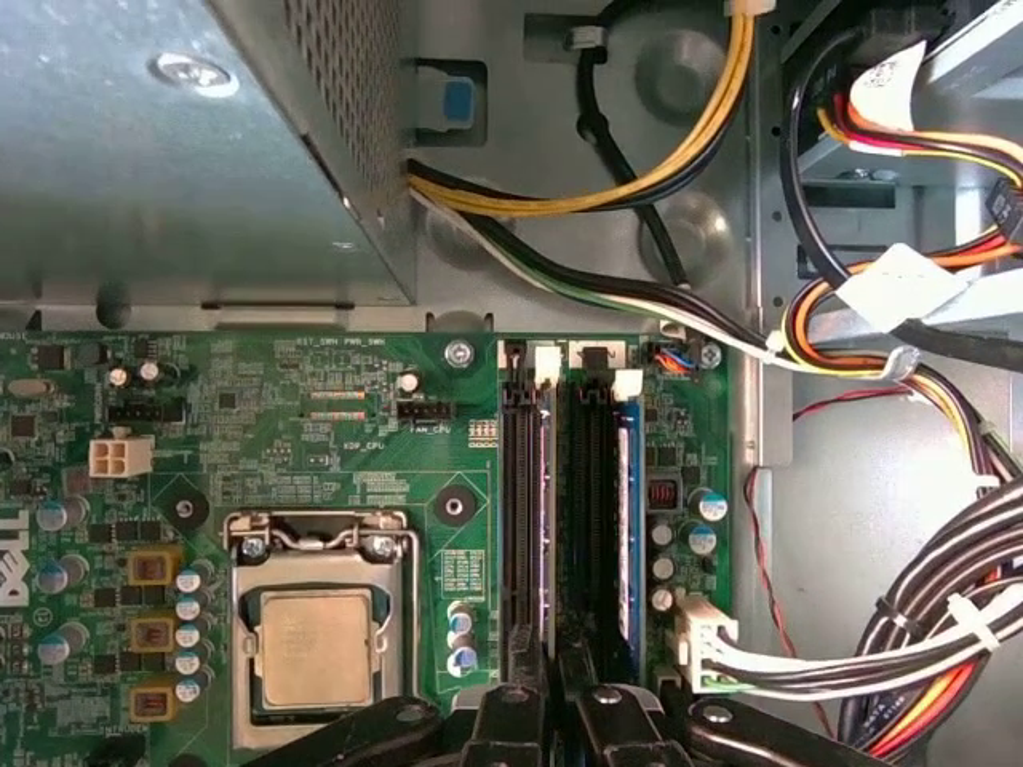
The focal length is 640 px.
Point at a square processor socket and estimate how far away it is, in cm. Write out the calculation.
Position in the image: (314, 662)
Edge pixels: (314, 590), (314, 708)
Size in the image = 708 - 590 = 118 px
Real size ≈ 3.3 cm
Depth = focal length · real size / size in the image = 640 · 3.3 / 118 = 17.9 cm
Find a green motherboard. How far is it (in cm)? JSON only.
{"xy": [253, 544], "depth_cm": 17.5}
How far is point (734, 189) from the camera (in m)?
0.198
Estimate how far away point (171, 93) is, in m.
0.055
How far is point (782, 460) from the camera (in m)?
0.192
